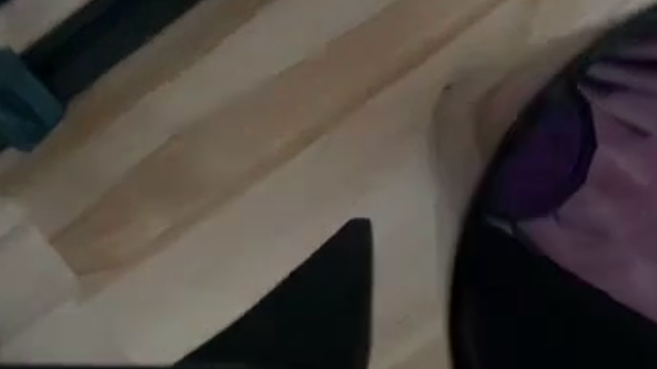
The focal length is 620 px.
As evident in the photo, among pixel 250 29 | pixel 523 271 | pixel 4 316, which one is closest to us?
pixel 523 271

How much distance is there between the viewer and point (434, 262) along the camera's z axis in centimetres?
23.4

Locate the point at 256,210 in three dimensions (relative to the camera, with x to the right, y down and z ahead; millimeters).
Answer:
(-26, 10, 232)

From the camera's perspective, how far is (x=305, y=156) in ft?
0.743

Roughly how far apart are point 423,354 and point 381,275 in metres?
0.037

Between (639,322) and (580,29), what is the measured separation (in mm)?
170

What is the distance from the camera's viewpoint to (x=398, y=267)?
9.25 inches

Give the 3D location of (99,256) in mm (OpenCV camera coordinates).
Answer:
(-86, 27, 239)

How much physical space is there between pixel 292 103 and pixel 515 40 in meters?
0.083

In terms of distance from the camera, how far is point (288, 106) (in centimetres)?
22.3

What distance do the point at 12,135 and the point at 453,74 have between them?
0.497 feet

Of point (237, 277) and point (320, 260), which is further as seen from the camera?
point (237, 277)

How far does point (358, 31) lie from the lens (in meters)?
0.215

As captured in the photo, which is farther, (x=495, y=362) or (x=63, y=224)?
(x=63, y=224)

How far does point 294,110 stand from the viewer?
22.3 centimetres

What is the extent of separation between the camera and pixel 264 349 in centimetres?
6.3

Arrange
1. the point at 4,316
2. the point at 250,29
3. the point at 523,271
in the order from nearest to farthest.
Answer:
the point at 523,271
the point at 250,29
the point at 4,316

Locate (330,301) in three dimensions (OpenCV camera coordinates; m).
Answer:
(0.000, 0.014, 0.073)

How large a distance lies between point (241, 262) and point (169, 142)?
0.171 feet

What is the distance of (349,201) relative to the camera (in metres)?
0.230

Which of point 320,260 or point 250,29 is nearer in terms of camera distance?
point 320,260

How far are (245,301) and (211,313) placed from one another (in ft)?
0.046

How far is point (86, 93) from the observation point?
0.747 ft
